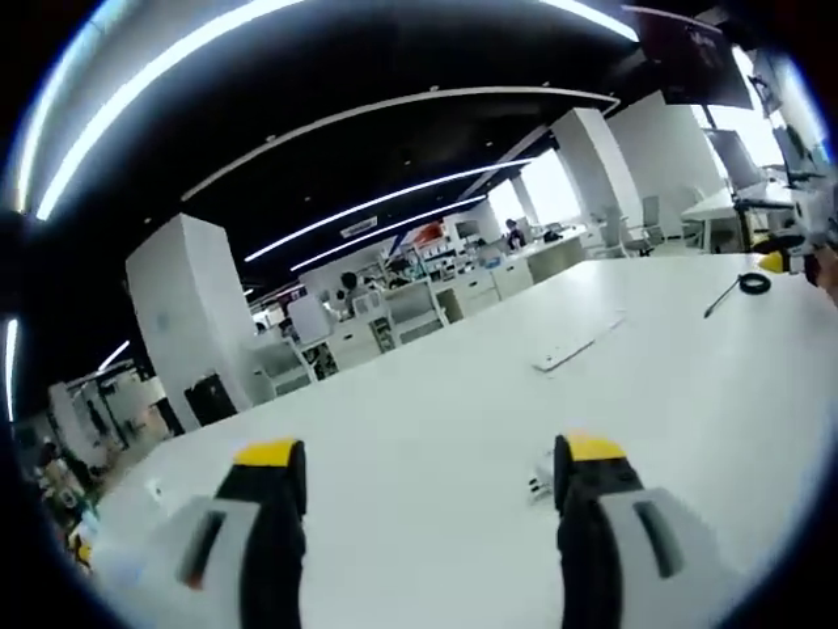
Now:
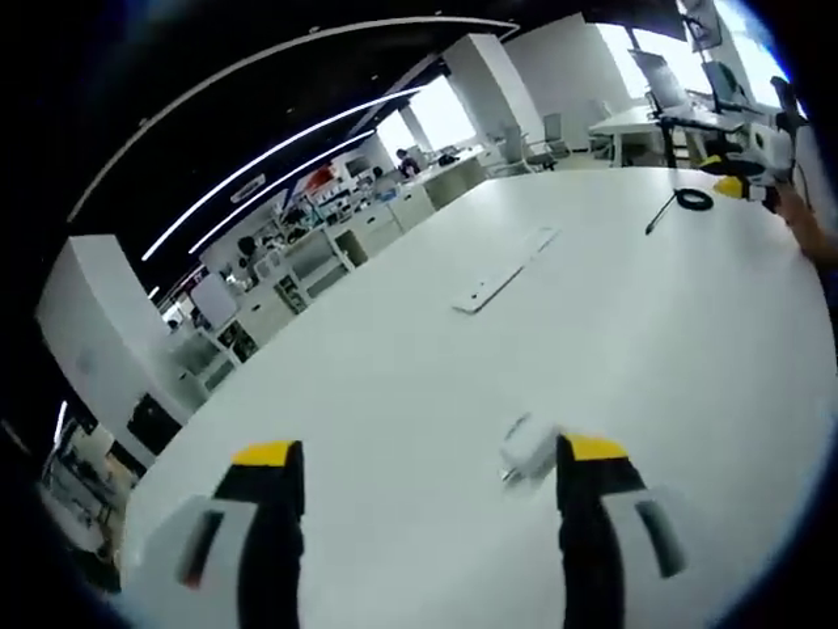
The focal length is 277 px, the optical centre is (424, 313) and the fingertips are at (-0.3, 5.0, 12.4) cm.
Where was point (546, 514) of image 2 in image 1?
[551, 520]
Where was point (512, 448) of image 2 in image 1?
[546, 465]
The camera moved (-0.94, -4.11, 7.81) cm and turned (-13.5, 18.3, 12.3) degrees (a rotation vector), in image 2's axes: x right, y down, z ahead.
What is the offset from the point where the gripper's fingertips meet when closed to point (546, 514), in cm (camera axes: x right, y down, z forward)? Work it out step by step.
Same point in image 1: (551, 520)
Lens distortion: noticeable, but triangulation still works here
With the camera's turn undone = (551, 520) rotated by (13.5, -18.3, -12.3) degrees = (473, 403)
Parallax in y = 403 - 514 = -111 px
Pixels from centre = 403 - 313 = 90 px
Depth = (focal length × move down - pixels from centre × move ahead) / parallax = (277 × (-4.11) - 90 × 7.81) / (-111) = (-1138.47 - 702.9) / (-111) = -1841.37 / (-111) = 16.6 cm
Right of the camera ≈ 10.0 cm
Down from the camera ≈ 16.5 cm
From the fingertips = (right, down, depth) - fingertips = (10.0, 16.5, 16.6) - (-0.3, 5.0, 12.4) = (10.3, 11.5, 4.2) cm
Would closing now pinch that exact spot? no
